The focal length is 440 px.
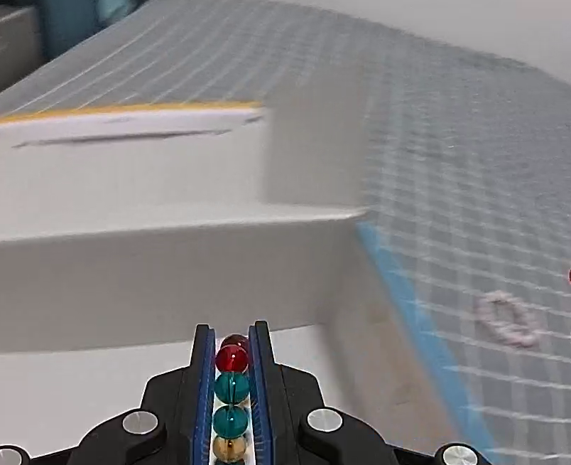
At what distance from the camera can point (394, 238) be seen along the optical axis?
1.632 ft

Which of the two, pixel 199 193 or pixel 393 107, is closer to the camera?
pixel 199 193

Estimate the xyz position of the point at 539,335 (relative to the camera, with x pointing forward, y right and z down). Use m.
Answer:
(0.403, 0.276, 0.107)

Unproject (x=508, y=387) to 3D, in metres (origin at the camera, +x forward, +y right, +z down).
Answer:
(0.348, 0.209, 0.139)

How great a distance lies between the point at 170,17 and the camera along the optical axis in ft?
3.313

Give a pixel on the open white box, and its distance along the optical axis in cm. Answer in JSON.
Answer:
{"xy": [118, 266], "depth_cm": 26.9}

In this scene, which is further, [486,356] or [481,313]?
[481,313]

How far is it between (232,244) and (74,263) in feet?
0.343

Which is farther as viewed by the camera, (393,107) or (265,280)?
(393,107)

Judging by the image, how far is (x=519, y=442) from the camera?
0.306 metres

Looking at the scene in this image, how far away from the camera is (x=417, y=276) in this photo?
45.0 centimetres

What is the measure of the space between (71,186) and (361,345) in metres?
0.345

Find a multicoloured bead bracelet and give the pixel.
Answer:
[232, 401]

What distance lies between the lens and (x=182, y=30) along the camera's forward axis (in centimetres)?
96.5

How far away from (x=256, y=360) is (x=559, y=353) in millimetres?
425

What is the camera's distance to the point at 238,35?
38.42 inches

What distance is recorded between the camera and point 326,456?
0.234 feet

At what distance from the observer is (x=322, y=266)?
325 millimetres

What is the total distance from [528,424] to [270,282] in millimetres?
268
